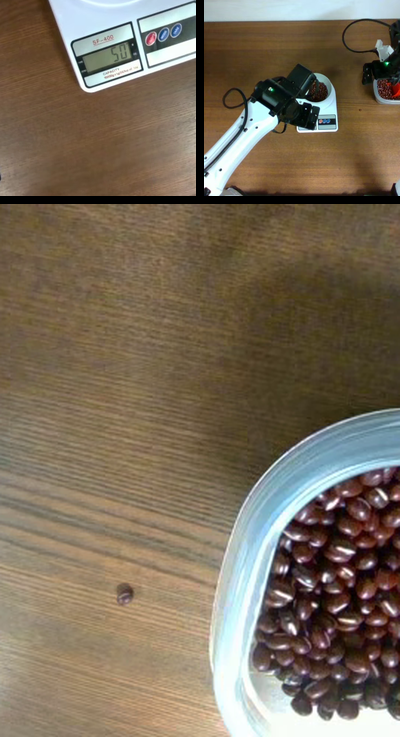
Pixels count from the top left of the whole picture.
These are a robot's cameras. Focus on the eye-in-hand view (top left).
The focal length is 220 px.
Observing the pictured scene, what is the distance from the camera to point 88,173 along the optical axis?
11.91 inches

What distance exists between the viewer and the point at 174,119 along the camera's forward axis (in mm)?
288

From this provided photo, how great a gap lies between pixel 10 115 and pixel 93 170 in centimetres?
12.9

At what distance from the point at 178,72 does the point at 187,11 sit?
7.2 cm

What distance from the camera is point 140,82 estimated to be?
272 millimetres

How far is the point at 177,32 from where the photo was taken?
0.239m

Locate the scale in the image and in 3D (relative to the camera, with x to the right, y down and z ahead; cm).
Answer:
(124, 32), at (2.8, -6.9, 23.4)

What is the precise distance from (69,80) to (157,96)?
0.359 ft

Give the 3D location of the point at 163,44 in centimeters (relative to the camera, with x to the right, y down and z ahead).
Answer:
(7.2, -5.9, 24.3)

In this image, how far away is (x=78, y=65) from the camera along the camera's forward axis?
243mm

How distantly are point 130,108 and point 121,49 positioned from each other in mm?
78

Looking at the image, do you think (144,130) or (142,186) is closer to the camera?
(144,130)

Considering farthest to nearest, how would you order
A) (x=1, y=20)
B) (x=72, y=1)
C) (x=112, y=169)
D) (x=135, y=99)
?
(x=112, y=169)
(x=135, y=99)
(x=1, y=20)
(x=72, y=1)

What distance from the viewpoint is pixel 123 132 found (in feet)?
0.949

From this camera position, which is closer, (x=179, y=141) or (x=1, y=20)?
(x=1, y=20)

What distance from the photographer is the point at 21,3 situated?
242mm

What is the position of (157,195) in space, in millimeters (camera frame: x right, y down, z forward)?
(86, 139, 318)

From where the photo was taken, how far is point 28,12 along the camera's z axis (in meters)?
0.245
